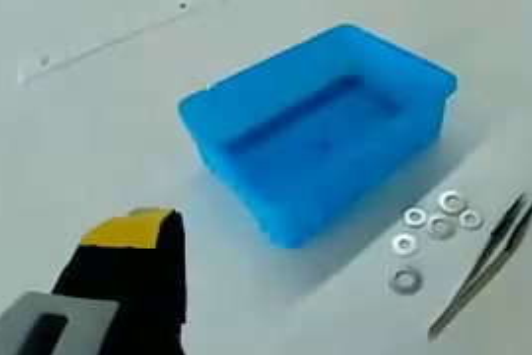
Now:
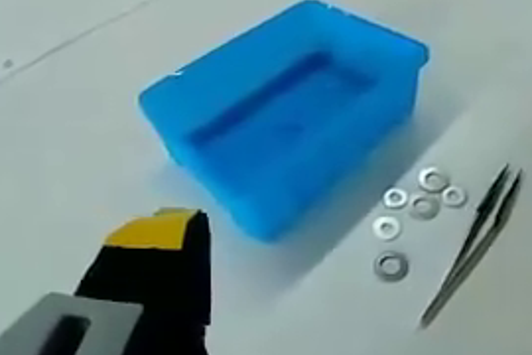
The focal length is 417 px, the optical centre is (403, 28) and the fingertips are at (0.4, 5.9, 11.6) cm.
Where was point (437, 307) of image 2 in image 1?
[445, 321]
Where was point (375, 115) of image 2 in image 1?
[402, 138]
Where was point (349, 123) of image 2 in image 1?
[377, 144]
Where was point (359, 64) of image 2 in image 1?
[390, 88]
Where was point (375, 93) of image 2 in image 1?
[403, 117]
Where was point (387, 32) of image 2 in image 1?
[418, 60]
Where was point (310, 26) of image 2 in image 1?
[344, 49]
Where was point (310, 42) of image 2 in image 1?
[344, 64]
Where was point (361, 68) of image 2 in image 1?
[391, 92]
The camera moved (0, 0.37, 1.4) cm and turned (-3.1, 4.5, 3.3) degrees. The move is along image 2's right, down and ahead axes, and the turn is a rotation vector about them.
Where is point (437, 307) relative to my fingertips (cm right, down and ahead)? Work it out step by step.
Same point in image 1: (445, 321)
Lens distortion: too large to triangulate
Estimated depth ≈ 17.8 cm
Right of the camera ≈ 1.8 cm
Down from the camera ≈ 14.2 cm
Offset = (right, down, depth) − fingertips = (1.8, 14.2, 17.8) − (0.4, 5.9, 11.6) = (1.4, 8.3, 6.2) cm
Is that point where the fingertips would close? no
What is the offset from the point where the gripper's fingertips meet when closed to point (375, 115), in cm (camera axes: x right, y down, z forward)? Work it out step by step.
Same point in image 1: (402, 138)
Lens distortion: small
Without the rotation = (402, 138) rotated by (3.1, -4.5, -3.3) degrees = (375, 115)
Disparity in x = 375 − 375 = 0 px, too small to triangulate
Estimated depth ≈ 25.6 cm
Right of the camera = (x − centre x) × depth / focal length = (375 − 403) × 25.6 / 417 = -1.7 cm
Down from the camera = (y − centre y) × depth / focal length = (115 − 28) × 25.6 / 417 = 5.3 cm
Offset = (right, down, depth) − fingertips = (-1.7, 5.3, 25.6) − (0.4, 5.9, 11.6) = (-2.1, -0.6, 14.0) cm
Is that point where the fingertips would close? no
